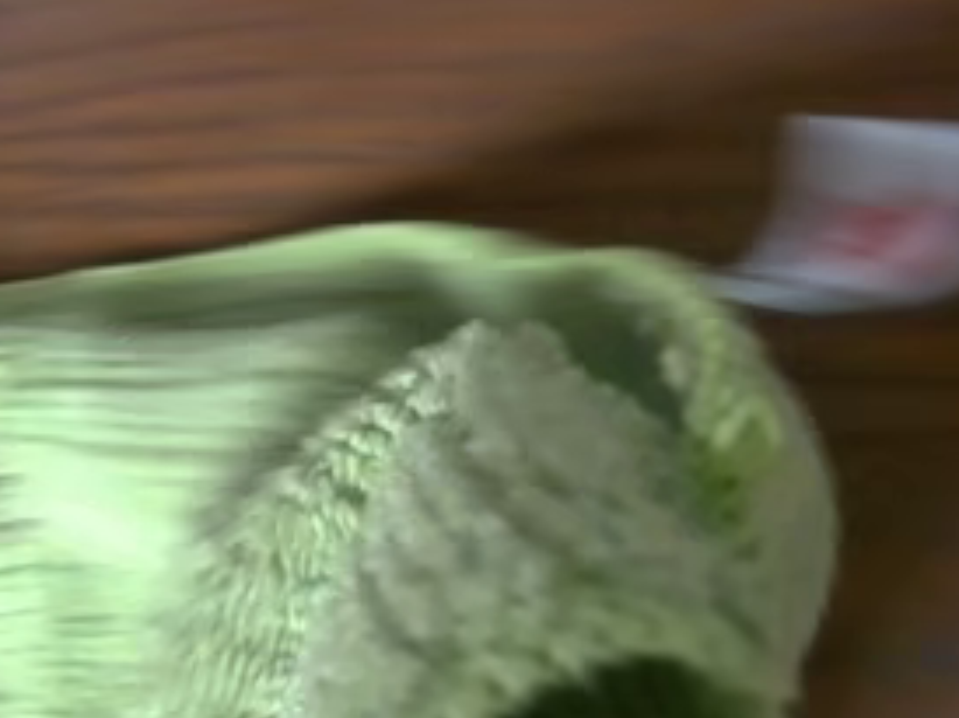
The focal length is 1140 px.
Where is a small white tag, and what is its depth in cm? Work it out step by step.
Pixel: (915, 197)
Endpoints: (889, 305), (897, 120)
Apparent size = √((897 − 889)² + (305 − 120)²) = 185 px
Actual size ≈ 1.9 cm
Depth = focal length × actual size / apparent size = 1140 × 1.9 / 185 = 11.7 cm
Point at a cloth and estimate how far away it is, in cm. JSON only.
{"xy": [271, 558], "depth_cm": 16.3}
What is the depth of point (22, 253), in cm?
18.8
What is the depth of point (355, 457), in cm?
15.6
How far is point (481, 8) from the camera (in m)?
0.141
